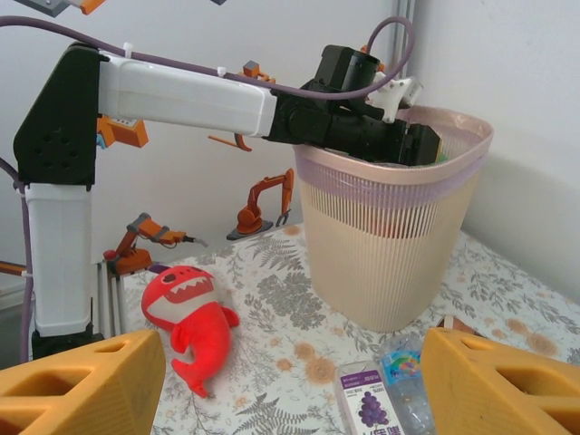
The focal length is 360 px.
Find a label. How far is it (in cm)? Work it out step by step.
Pixel: (372, 411)
Endpoints: (348, 412), (389, 401)
Size in the image = sqrt((389 - 348)^2 + (412 - 401)^2) = 42 px
Physical size ≈ 5.4 cm
Distance = focal length * physical size / size in the image = 360 * 5.4 / 42 = 46.3 cm
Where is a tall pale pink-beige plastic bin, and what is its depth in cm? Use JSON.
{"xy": [383, 226], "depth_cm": 45.5}
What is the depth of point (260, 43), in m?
0.699
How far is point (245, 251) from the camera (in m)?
0.775
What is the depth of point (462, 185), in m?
0.454
